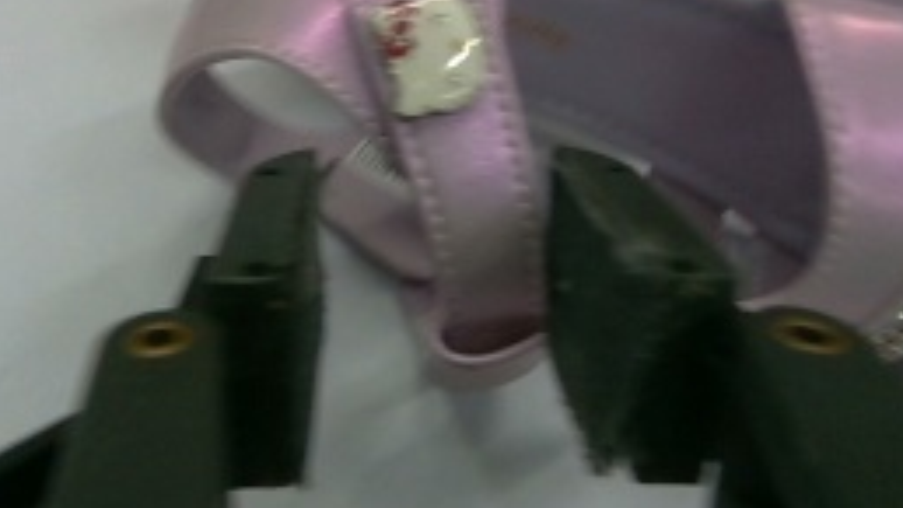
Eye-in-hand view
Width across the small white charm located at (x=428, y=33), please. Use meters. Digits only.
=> 0.01
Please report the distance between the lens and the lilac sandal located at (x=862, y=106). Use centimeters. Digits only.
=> 10
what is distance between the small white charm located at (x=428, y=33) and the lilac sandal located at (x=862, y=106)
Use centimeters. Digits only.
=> 6
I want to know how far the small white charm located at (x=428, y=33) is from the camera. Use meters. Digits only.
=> 0.09
